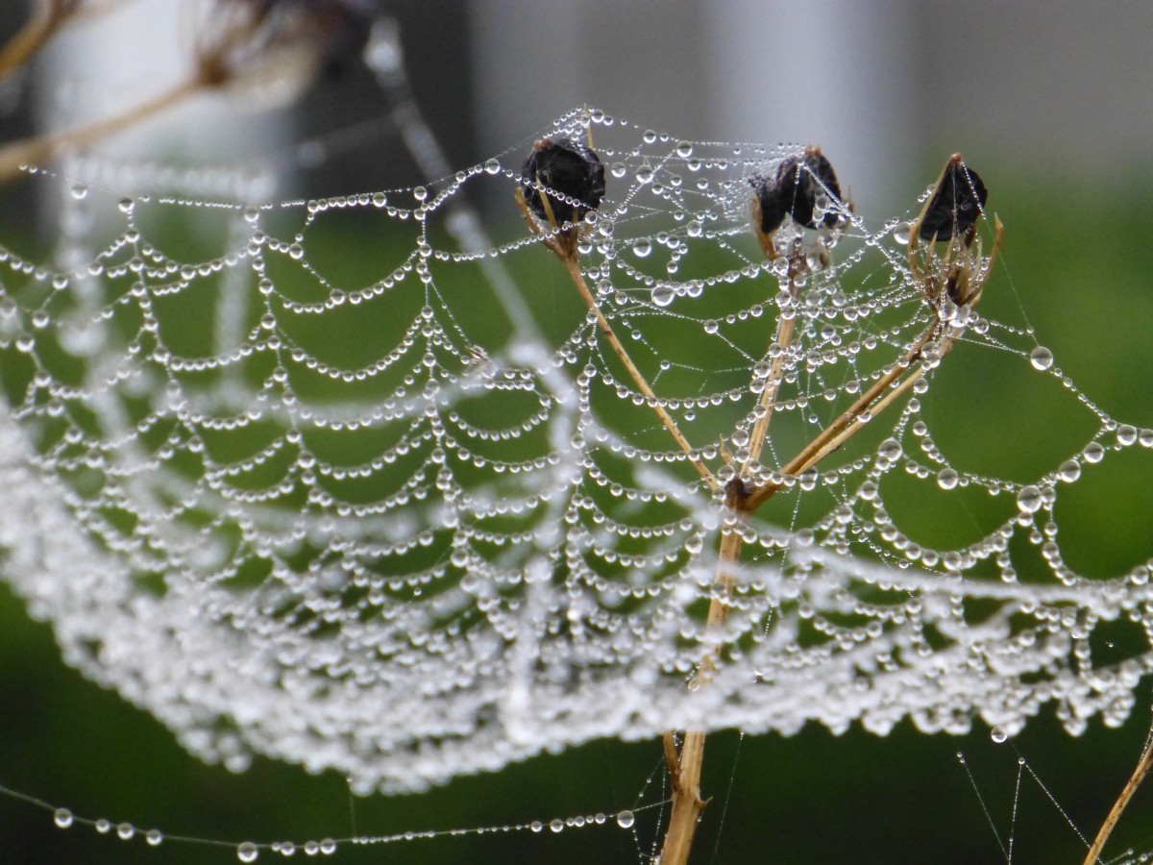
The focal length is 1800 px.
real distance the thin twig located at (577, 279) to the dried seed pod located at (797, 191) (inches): 0.8
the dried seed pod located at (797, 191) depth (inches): 5.8
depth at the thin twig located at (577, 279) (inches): 6.1
